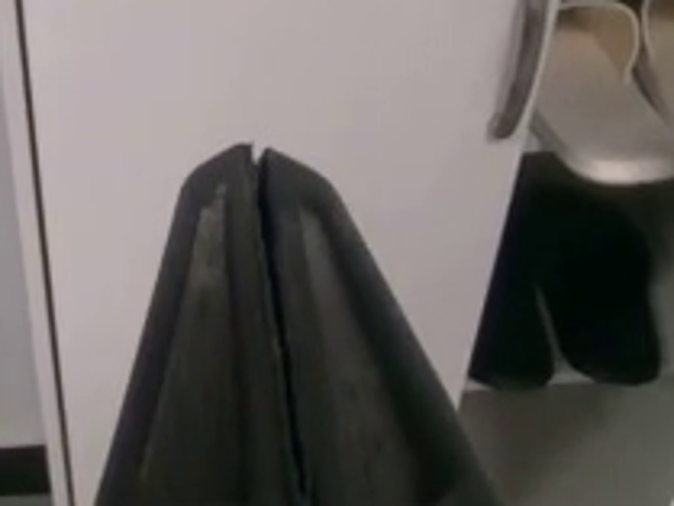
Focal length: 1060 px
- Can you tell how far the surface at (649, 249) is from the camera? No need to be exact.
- Approximately 90 centimeters.
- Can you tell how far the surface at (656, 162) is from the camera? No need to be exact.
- Approximately 61 centimeters.
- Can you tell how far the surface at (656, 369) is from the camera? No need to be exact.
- Approximately 81 centimeters.
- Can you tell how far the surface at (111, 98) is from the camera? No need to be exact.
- Approximately 48 centimeters.
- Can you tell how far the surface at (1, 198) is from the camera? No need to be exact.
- Approximately 83 centimeters.
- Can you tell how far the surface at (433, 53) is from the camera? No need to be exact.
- Approximately 50 centimeters.
